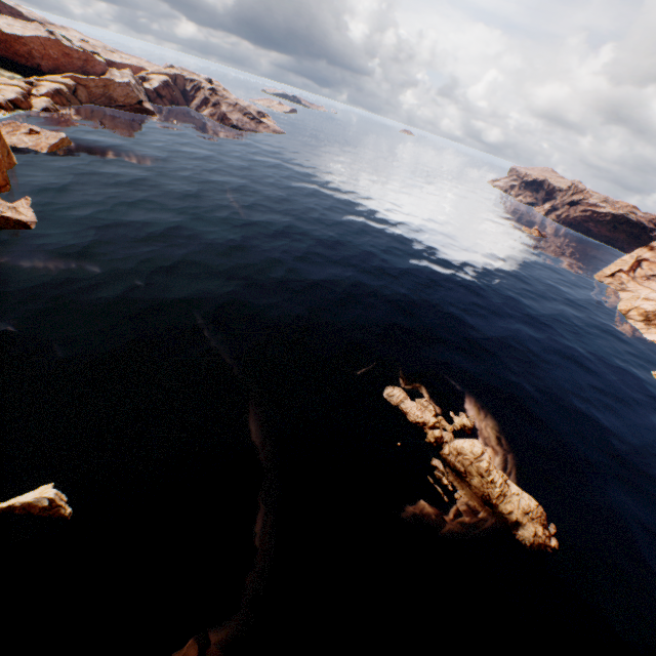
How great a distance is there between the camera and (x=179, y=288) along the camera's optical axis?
1507 inches

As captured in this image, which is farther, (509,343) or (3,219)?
(509,343)

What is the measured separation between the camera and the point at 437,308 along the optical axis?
168 ft

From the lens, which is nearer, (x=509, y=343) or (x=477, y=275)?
(x=509, y=343)

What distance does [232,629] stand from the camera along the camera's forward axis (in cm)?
1714

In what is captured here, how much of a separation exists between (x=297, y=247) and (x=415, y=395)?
3251 cm

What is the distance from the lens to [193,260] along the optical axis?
43.7m

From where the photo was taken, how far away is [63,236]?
40.3m

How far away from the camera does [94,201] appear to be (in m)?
49.2

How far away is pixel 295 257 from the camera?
171 feet

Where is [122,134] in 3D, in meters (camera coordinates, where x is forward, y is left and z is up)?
(78.56, 49.22, 46.28)

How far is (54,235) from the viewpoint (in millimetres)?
40031

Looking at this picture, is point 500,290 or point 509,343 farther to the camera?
point 500,290

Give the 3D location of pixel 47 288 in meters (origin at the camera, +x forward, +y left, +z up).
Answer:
(32.75, 27.99, 3.94)

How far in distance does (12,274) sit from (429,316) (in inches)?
1953

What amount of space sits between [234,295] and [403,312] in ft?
77.8

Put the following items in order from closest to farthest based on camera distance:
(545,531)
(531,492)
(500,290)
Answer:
1. (545,531)
2. (531,492)
3. (500,290)

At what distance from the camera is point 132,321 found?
32281 millimetres

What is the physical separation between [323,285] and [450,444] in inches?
1067

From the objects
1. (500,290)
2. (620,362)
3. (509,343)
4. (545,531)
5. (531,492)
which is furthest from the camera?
(500,290)

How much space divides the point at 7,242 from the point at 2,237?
1.30m

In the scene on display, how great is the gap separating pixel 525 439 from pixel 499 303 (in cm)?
3142

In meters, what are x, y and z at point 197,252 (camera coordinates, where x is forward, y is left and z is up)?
(45.56, 18.15, 10.47)
